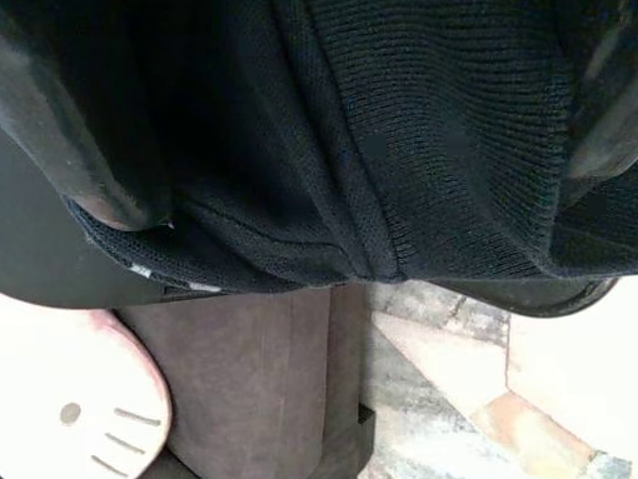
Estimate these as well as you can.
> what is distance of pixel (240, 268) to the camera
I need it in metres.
Approximately 0.107 metres.
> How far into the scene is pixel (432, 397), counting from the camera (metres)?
About 0.948 metres from the camera.
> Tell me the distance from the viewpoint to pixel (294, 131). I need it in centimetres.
It's roughly 9.0 centimetres from the lens.
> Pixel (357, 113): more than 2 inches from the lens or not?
yes
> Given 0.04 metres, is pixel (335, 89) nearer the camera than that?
no
